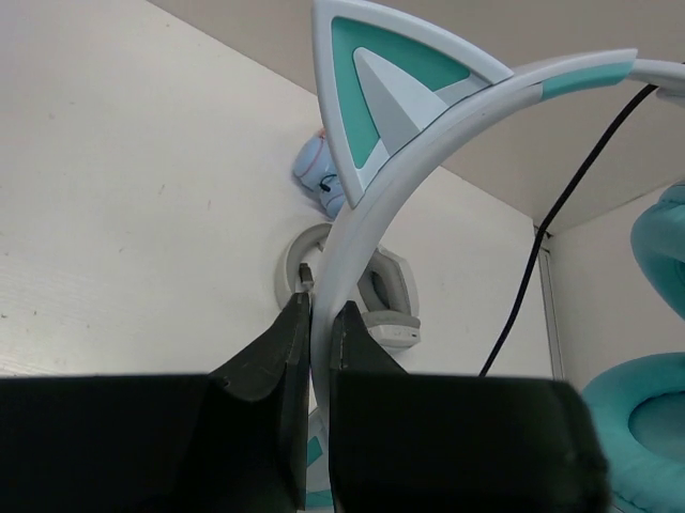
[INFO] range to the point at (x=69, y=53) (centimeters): 56
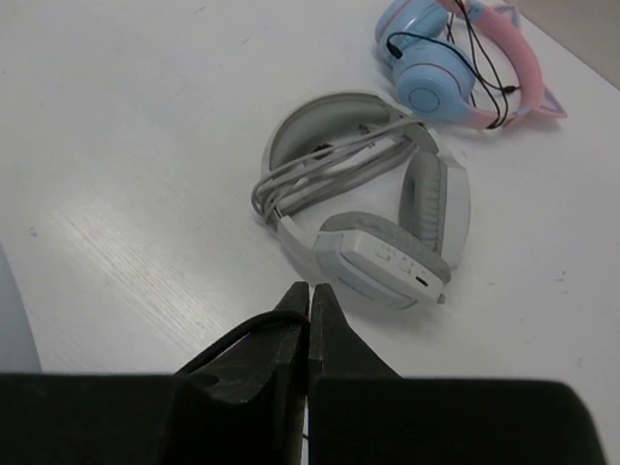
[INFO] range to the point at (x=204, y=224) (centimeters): 45
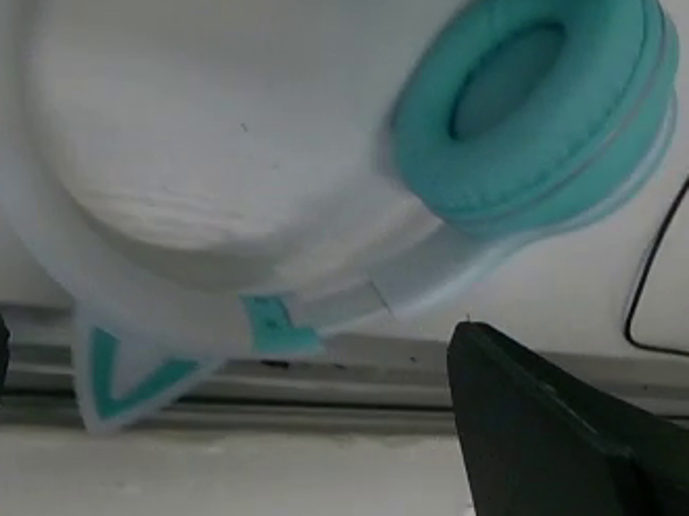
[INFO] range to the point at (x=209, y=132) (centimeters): 26
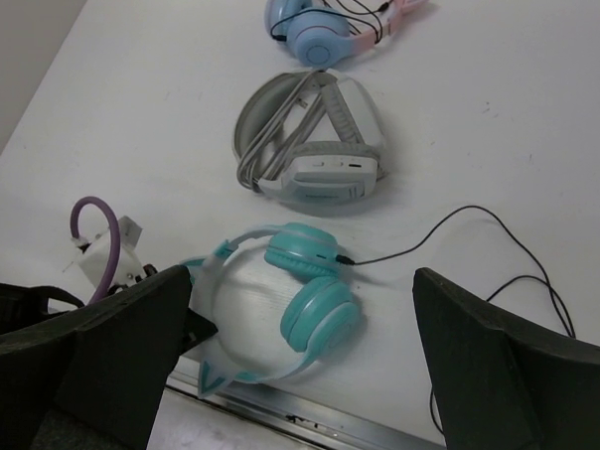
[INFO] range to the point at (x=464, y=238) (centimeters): 45
